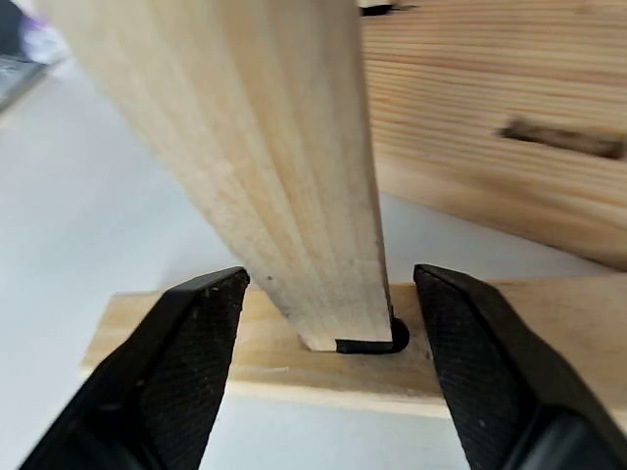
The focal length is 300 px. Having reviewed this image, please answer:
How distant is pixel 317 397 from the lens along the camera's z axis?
9.8cm

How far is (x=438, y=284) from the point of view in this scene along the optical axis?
3.28 inches

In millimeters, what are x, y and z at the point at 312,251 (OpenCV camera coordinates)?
(-2, -1, 61)

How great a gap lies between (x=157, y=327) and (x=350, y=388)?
0.059 meters

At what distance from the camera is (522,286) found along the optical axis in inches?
3.68

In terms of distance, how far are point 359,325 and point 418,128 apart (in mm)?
102

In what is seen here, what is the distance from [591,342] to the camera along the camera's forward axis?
78 mm

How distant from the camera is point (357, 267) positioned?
0.204 feet

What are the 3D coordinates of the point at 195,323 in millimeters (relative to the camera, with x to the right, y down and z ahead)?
(-30, 16, 69)

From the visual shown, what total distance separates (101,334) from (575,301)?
0.179m

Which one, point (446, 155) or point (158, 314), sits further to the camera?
point (446, 155)

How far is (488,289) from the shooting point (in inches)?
2.89

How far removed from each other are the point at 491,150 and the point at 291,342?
4.37 inches

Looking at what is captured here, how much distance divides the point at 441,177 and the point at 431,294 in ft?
0.231

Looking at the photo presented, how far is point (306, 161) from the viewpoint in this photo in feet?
0.174

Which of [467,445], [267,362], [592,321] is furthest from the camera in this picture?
[267,362]

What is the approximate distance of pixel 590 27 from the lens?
0.138 m

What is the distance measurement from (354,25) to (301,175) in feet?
0.095

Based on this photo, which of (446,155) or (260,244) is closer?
(260,244)

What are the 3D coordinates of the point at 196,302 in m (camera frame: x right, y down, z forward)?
(-0.030, 0.011, 0.069)

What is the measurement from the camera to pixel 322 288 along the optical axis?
7.1cm

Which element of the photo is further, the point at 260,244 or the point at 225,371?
the point at 225,371

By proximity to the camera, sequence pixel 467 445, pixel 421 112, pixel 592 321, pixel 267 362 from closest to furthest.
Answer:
pixel 467 445 → pixel 592 321 → pixel 267 362 → pixel 421 112
